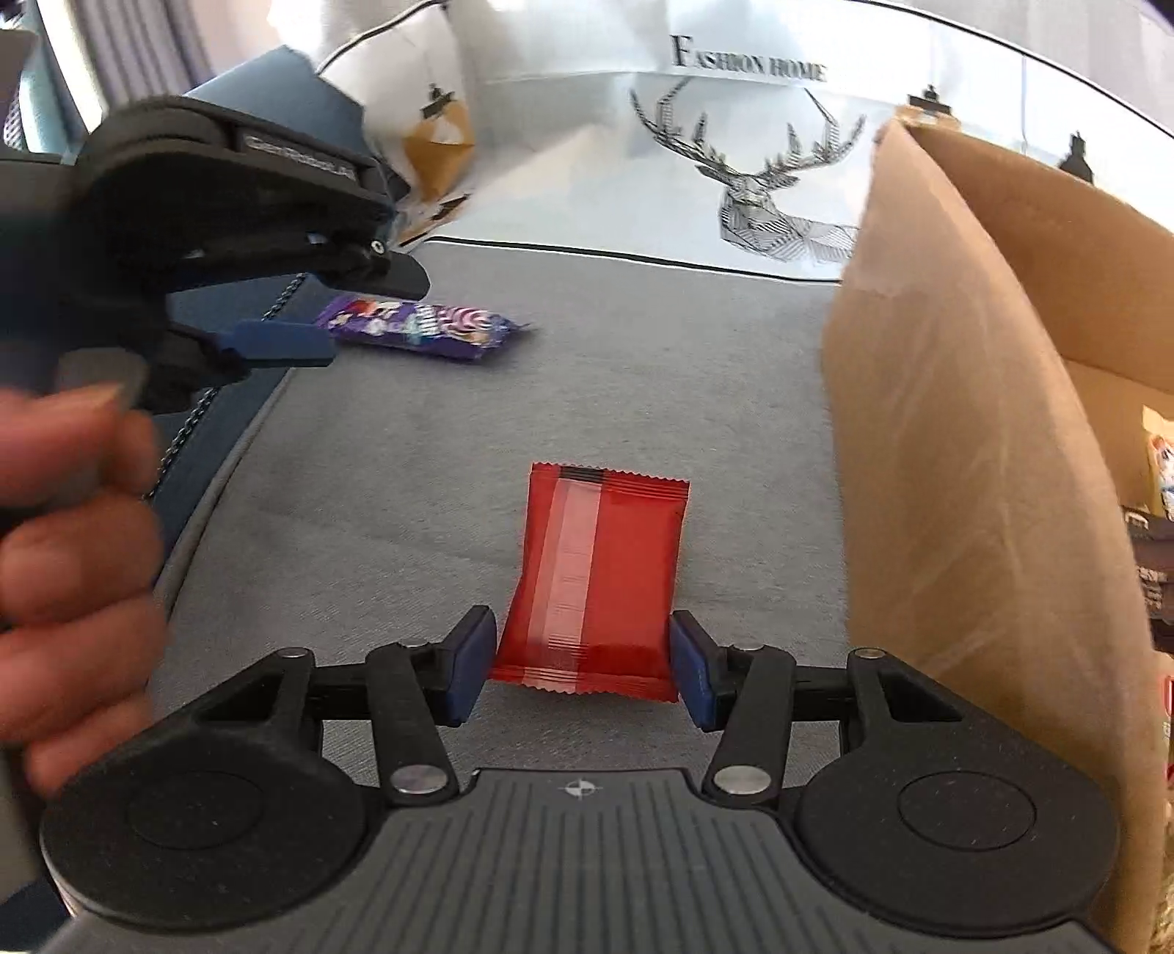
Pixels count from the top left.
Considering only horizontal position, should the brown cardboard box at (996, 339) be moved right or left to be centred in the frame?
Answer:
left
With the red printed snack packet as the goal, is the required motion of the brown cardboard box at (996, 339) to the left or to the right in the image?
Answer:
left
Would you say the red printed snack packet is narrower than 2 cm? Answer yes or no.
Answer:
no
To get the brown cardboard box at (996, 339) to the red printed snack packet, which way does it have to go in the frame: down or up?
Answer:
down
